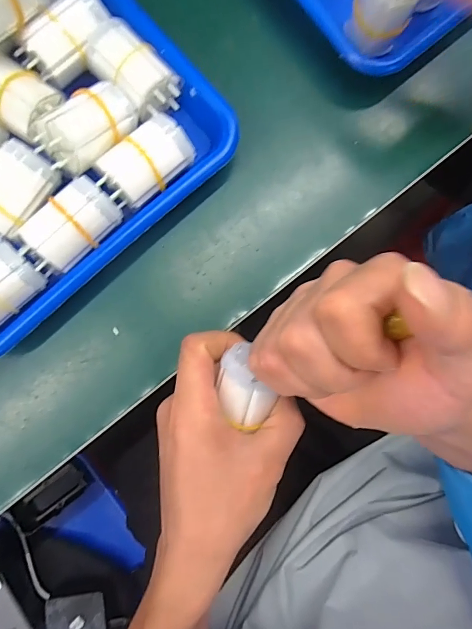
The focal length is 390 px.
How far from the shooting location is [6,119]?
255 millimetres

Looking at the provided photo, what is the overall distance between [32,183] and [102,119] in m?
0.061

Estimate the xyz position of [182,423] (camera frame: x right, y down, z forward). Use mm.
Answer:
(-29, 59, 217)

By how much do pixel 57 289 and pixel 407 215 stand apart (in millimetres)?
919

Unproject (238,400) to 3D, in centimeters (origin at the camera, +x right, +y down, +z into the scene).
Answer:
(0.2, 4.9, 22.9)

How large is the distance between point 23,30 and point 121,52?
0.198ft

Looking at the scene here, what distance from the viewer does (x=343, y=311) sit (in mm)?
141

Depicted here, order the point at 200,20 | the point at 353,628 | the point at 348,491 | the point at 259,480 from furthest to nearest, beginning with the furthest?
the point at 348,491, the point at 200,20, the point at 353,628, the point at 259,480

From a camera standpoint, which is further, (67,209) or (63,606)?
(63,606)

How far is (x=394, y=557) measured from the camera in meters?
0.308

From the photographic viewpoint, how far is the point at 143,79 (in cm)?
25.3

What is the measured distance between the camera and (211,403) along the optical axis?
0.228 metres

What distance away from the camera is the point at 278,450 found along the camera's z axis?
22.6 cm

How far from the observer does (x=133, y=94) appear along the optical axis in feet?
0.841

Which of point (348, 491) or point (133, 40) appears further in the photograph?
point (348, 491)

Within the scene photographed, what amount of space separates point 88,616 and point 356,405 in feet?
1.874

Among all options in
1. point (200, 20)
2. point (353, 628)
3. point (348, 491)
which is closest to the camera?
point (353, 628)

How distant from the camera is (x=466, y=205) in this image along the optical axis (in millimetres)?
571

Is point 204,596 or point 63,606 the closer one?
point 204,596

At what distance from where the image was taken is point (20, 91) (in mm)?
250

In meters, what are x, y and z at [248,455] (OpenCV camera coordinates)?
(0.007, 0.077, 0.218)

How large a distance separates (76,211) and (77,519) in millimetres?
518
